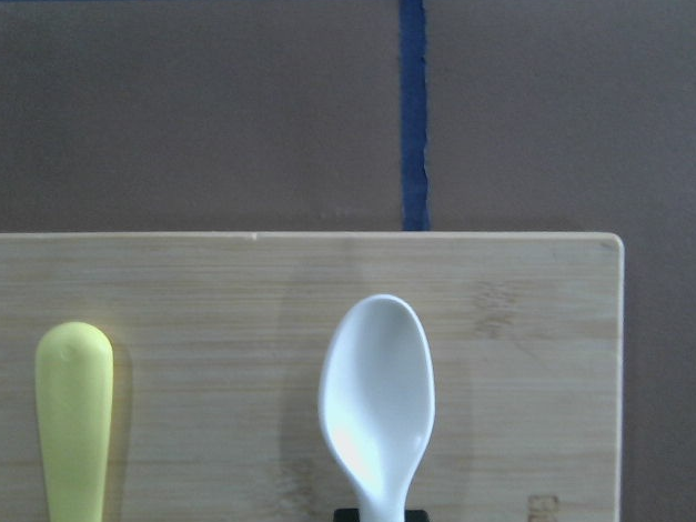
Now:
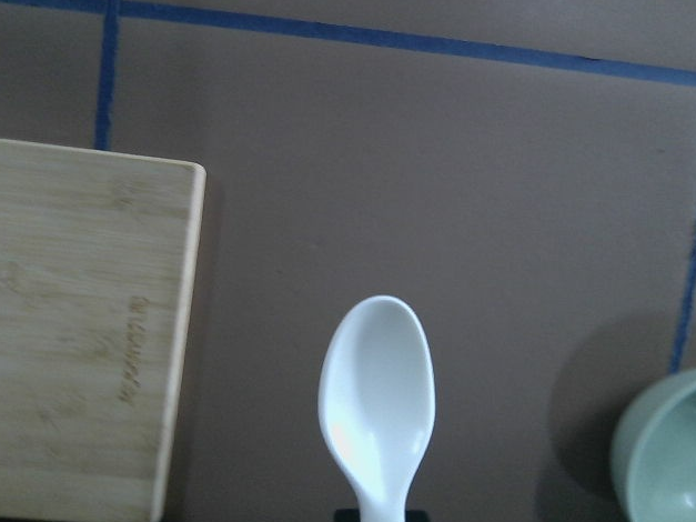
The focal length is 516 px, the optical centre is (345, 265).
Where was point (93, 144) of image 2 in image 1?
[404, 222]
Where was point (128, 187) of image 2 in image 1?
[502, 292]
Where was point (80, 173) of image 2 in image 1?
[413, 279]
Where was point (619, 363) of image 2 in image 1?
out of view
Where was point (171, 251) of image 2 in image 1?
[592, 401]
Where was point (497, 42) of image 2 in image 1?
out of view
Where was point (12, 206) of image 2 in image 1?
[295, 357]
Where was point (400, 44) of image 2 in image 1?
out of view
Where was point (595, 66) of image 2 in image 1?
out of view
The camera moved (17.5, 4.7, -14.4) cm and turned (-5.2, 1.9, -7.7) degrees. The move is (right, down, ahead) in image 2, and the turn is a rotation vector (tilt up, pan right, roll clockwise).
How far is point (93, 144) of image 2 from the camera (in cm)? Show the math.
Same point in image 1: (404, 222)
Lens distortion: small
Without the rotation = (404, 222) rotated by (5.2, -1.9, 7.7) degrees = (396, 182)
Shift in x = 396 - 93 = 303 px
Pixels from centre = 396 - 345 = 51 px
Depth = (focal length · move right - pixels from centre · move ahead) / shift = (516 · 17.5 - 51 · (-14.4)) / 303 = (9030 - (-734.4)) / 303 = 9764.4 / 303 = 32.2 cm
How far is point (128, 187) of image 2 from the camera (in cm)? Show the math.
Same point in image 1: (502, 292)
Lens distortion: small
Without the rotation = (502, 292) rotated by (5.2, -1.9, 7.7) degrees = (481, 265)
Shift in x = 481 - 128 = 353 px
Pixels from centre = 481 - 345 = 136 px
Depth = (focal length · move right - pixels from centre · move ahead) / shift = (516 · 17.5 - 136 · (-14.4)) / 353 = (9030 - (-1958.4)) / 353 = 10988.4 / 353 = 31.1 cm
